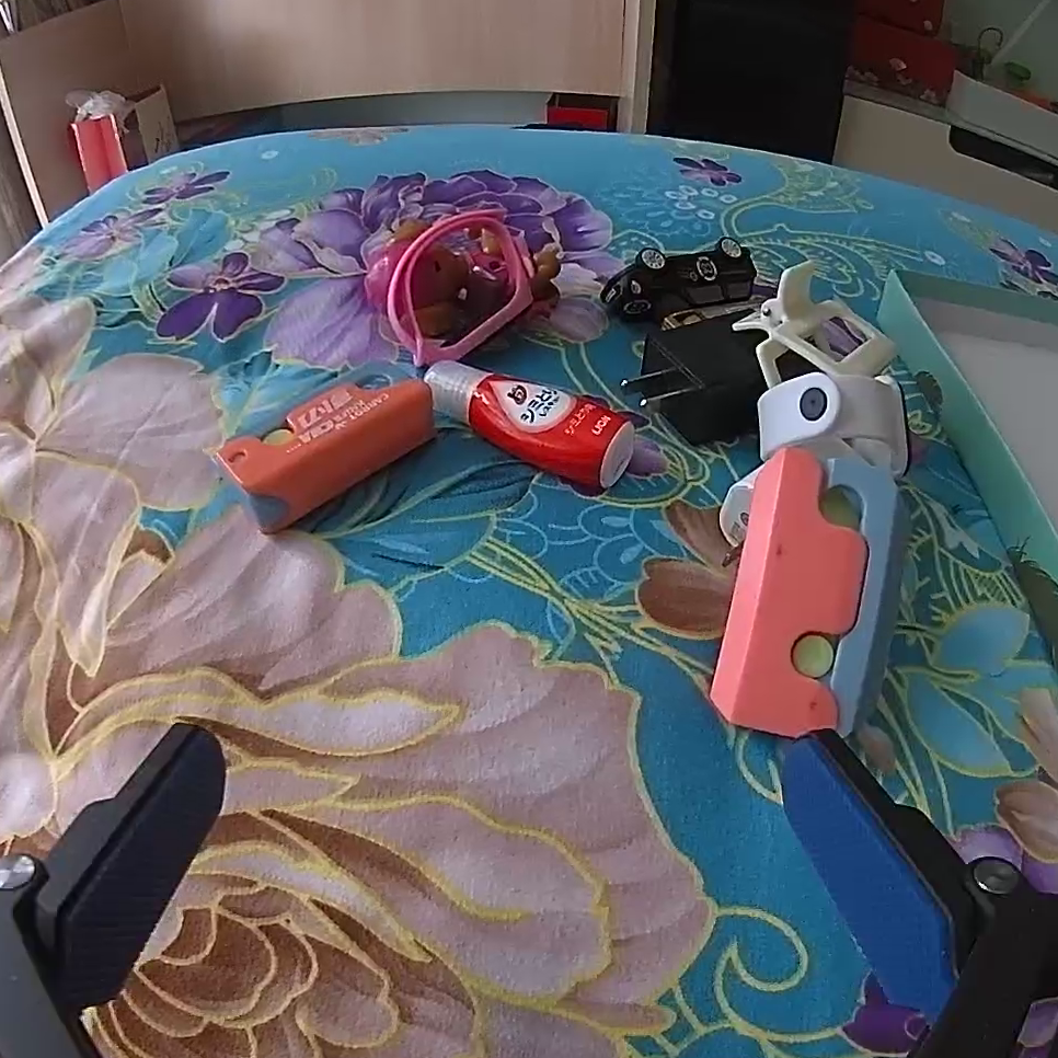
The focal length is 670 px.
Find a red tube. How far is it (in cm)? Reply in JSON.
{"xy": [562, 435], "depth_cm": 20.4}
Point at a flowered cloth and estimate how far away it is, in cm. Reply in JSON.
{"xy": [501, 913], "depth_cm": 13.1}
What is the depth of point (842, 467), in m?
0.153
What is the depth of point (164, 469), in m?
0.219
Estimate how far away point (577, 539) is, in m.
0.195
